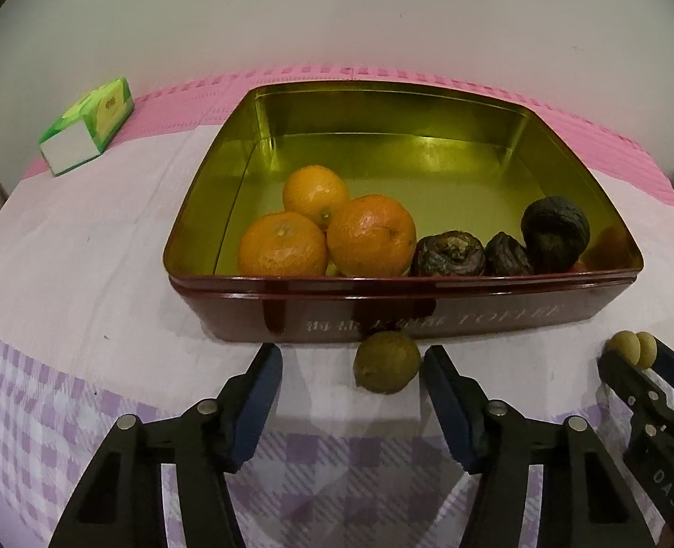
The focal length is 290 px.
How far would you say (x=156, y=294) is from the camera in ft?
0.466

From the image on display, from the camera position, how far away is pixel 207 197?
133 mm

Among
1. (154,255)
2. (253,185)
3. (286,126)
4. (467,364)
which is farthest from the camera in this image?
(286,126)

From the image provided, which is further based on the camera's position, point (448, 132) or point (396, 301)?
point (448, 132)

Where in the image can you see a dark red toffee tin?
(446, 317)

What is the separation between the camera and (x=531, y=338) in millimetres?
127

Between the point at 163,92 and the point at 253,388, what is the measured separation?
0.460m

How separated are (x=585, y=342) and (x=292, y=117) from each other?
25.9 centimetres

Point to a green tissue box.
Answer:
(88, 126)

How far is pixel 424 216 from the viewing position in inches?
6.80

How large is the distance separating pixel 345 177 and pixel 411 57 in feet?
0.861

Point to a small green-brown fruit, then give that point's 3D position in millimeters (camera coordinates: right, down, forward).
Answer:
(387,363), at (18, 33, 103)

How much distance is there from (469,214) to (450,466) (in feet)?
0.487

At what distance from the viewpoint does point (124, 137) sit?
26.2 cm

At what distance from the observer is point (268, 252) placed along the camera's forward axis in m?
0.119

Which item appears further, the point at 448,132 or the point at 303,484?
the point at 448,132

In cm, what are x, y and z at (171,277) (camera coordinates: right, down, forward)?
(-5.9, 0.1, 9.2)

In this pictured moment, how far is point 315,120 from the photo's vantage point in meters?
0.212

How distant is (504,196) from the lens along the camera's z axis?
7.38 inches

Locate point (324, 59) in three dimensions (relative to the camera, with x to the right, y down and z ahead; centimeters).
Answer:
(-2.0, -28.6, 31.6)
